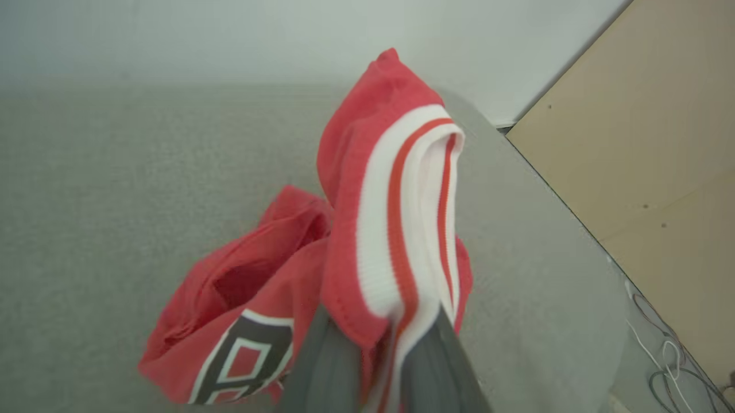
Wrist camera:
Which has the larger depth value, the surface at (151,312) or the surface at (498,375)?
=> The surface at (498,375) is more distant.
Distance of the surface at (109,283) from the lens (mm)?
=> Depth: 149 mm.
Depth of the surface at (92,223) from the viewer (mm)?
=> Maybe 162 mm.
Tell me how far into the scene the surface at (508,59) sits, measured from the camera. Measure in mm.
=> Approximately 763 mm.
